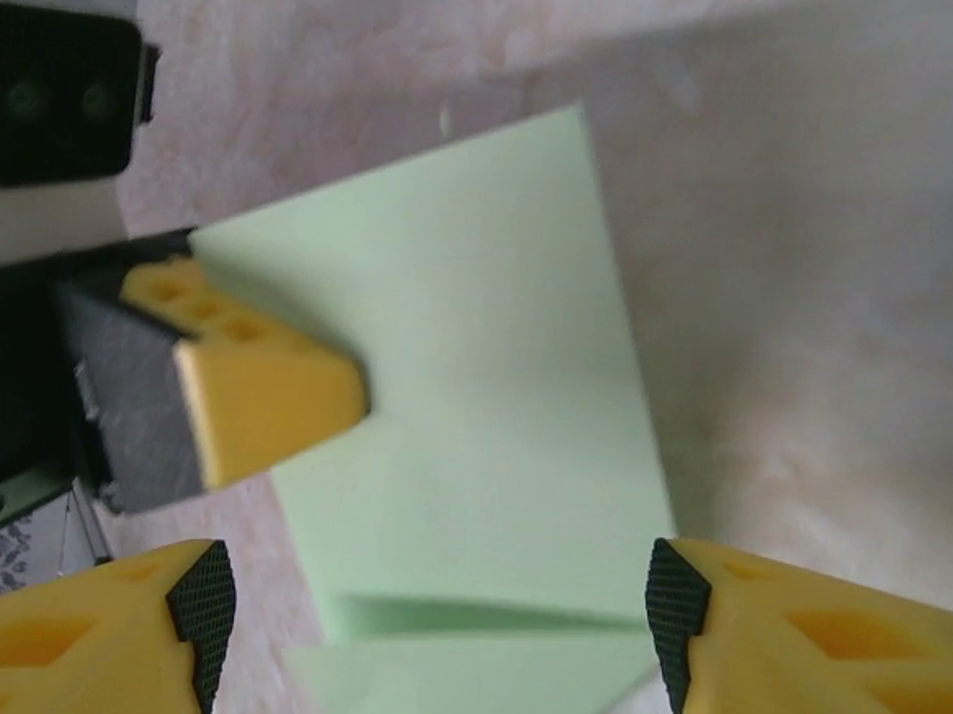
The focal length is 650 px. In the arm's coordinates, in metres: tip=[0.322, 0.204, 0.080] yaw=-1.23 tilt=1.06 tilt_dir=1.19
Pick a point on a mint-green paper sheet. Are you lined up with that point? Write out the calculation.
Mint-green paper sheet: pixel (476, 530)
Spot straight below the gripper: (644, 537)
Gap right in the image ≈ -0.033 m
Gap up in the image ≈ -0.001 m
Image right, in the arm's axes = (cos(yaw), sin(yaw)) = (cos(-1.23), sin(-1.23)) = (0.334, -0.942)
Image up, in the arm's axes = (-sin(yaw), cos(yaw)) = (0.942, 0.334)
Move = gap right * image right + gap up * image up = -0.033 * (0.334, -0.942) + (-0.001) * (0.942, 0.334) = (-0.012, 0.031) m
New position = tip + move = (0.322, 0.204) + (-0.012, 0.031) = (0.310, 0.235) m
Length of the move = sqrt((-0.012)^2 + 0.031^2) = 0.033 m
Lined up (within 0.02 m)? 0.033 >= 0.02, so no
